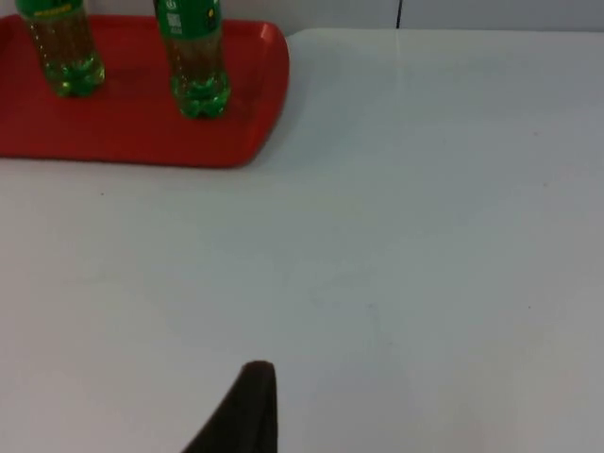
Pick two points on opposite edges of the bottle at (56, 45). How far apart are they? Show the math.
Physical size ≈ 5.7 cm
Edges: (38, 52), (91, 35)
Apparent size = √((91 - 38)² + (52 - 35)²) = 56 px
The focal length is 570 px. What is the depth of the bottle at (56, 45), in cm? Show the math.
Depth = focal length × physical size / apparent size = 570 × 5.7 / 56 = 58.0 cm
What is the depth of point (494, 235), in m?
0.512
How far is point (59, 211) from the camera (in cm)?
53.5
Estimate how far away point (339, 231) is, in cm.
51.6
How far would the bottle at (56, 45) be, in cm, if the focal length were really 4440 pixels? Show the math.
Depth = focal length × physical size / apparent size = 4440 × 5.7 / 56 = 451.9 cm
